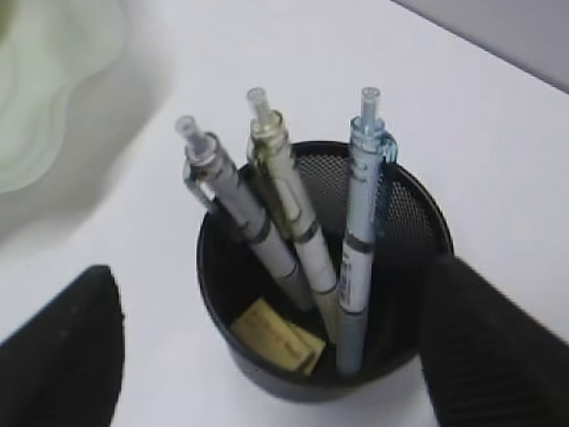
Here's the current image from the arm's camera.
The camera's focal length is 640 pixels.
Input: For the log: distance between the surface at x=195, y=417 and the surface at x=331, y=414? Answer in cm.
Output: 5.7 cm
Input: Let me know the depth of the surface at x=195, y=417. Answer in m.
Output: 0.276 m
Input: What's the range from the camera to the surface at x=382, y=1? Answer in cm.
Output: 34.6 cm
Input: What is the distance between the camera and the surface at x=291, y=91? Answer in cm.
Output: 32.7 cm
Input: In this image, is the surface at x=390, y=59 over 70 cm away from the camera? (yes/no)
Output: no
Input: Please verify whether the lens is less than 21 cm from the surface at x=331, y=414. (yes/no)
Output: no
